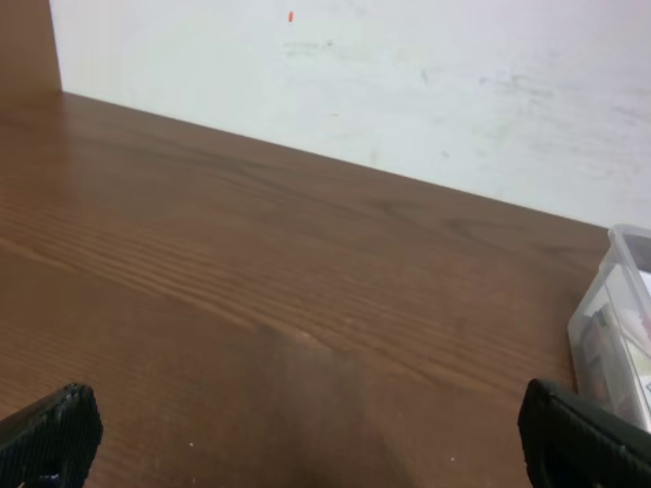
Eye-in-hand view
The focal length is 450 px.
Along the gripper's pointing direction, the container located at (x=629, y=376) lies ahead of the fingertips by 14.0 cm.
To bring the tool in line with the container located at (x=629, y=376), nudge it right.
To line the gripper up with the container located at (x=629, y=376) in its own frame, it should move 20.5 cm right and 12.0 cm down.
